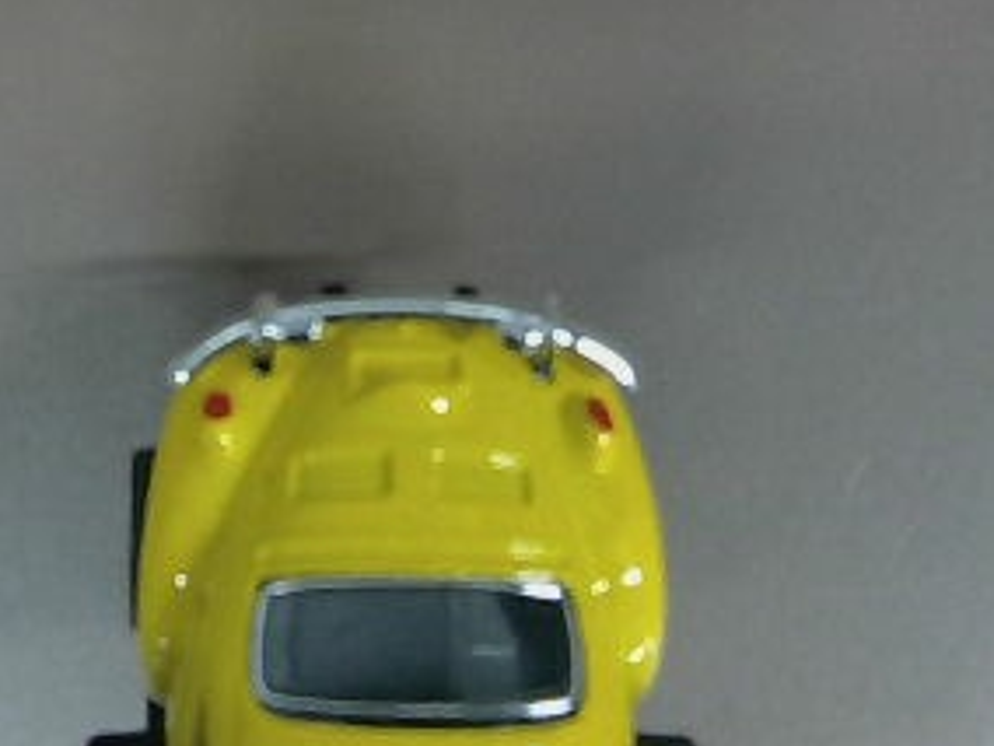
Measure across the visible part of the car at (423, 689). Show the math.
True size ≈ 4.1 cm
Opposite edges: (148, 689), (649, 689)
Size in pixels = 649 - 148 = 501 px
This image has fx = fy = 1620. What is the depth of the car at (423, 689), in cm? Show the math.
Depth = focal length × true size / size in pixels = 1620 × 4.1 / 501 = 13.3 cm
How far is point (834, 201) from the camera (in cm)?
16.6
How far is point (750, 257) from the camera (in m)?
0.17
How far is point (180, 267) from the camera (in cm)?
16.6
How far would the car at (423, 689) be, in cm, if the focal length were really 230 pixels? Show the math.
Depth = focal length × true size / size in pixels = 230 × 4.1 / 501 = 1.9 cm
